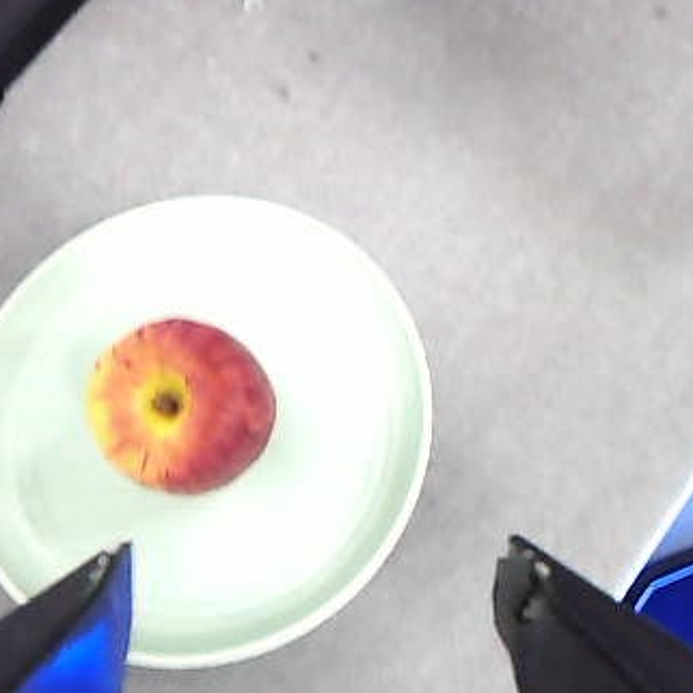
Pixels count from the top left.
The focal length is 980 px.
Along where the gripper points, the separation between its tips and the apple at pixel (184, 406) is 23cm.
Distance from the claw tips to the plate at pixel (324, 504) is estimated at 28cm.
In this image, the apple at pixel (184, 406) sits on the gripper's left.
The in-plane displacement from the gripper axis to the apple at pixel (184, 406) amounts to 5cm to the left and 7cm down.
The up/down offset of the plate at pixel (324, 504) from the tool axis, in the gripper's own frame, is 12cm down.
